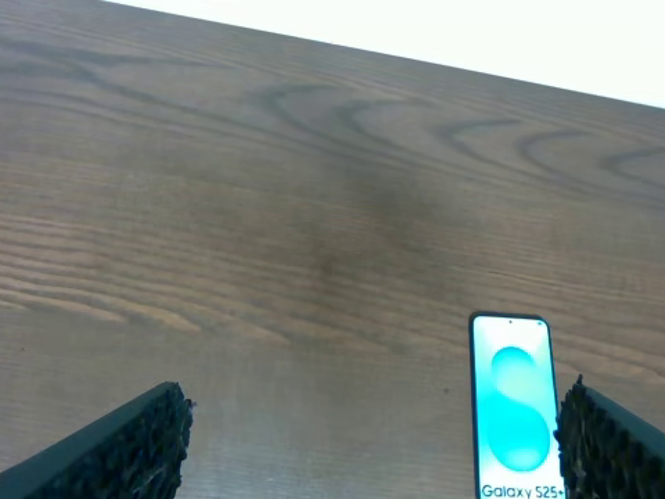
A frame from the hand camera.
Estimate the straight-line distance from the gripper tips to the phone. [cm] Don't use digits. Thirty-three centimetres.
